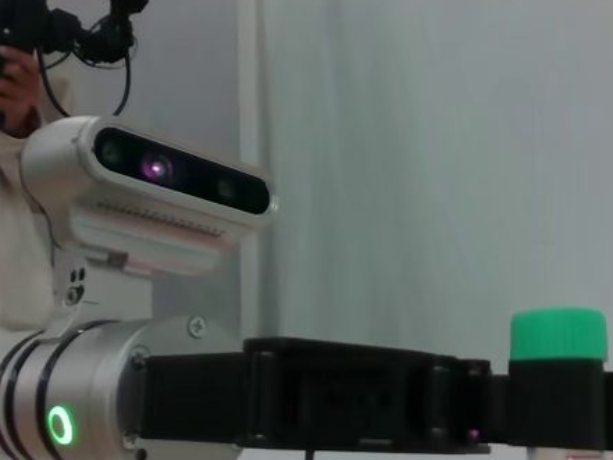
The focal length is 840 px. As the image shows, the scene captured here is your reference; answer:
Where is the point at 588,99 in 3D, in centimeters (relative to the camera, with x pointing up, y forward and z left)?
(12.2, 77.8, -26.3)

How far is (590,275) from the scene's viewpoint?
765mm

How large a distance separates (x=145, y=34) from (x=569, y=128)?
789mm

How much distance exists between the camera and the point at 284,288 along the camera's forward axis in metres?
1.41

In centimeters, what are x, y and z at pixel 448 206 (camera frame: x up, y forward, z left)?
(2.8, 98.5, -16.7)

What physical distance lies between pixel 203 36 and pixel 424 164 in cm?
51.1

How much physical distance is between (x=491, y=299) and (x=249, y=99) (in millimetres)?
604

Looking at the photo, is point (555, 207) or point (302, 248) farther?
point (302, 248)

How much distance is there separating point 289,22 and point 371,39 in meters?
0.29

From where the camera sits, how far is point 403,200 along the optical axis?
3.532 feet

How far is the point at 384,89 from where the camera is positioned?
1.12m

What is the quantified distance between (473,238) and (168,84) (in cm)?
64.6

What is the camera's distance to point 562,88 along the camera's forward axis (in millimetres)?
812

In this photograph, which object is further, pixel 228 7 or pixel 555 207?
pixel 228 7

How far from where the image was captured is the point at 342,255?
1.22 metres

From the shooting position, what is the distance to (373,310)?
1.14 meters

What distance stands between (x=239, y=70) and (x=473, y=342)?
65.5 cm

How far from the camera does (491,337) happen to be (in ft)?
2.95

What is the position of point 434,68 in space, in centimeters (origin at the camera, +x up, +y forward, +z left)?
(19.5, 102.1, -15.5)

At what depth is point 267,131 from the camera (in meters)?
1.41
